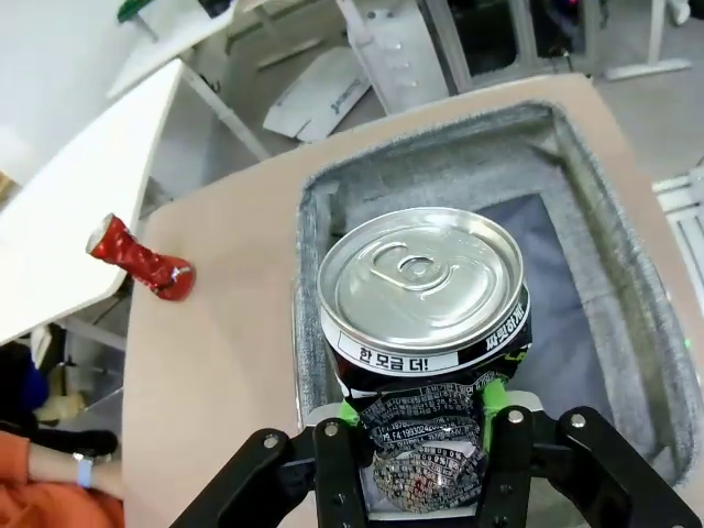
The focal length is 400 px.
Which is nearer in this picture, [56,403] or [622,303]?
[622,303]

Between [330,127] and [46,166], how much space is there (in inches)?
47.88

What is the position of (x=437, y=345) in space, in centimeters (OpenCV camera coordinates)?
(2.1, 1.9, 9.5)

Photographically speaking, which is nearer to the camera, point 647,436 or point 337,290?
point 337,290

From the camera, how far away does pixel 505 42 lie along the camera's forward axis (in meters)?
1.257

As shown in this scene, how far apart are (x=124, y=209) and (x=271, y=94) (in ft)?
5.993

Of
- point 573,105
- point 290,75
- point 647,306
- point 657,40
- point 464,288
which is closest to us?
point 464,288

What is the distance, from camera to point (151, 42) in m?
1.285

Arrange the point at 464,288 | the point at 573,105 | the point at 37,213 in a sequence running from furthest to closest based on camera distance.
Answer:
the point at 37,213
the point at 573,105
the point at 464,288

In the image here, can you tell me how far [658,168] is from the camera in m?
1.046

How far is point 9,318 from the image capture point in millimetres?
685

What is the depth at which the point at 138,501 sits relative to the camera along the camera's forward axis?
1.142ft

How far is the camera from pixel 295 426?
31.9cm

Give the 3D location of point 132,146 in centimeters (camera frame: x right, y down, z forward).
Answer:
(-43.4, -24.3, 68.1)

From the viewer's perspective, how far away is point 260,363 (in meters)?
0.358

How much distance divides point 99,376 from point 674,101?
9.187 ft

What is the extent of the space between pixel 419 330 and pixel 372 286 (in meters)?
0.020

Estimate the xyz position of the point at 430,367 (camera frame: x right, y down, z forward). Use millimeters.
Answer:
(20, 24, 97)

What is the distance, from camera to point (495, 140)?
0.977ft

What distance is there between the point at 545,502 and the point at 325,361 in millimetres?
179

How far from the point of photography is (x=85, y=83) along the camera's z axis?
1.318 metres

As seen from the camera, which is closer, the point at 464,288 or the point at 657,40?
the point at 464,288

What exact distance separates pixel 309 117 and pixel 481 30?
92.9cm
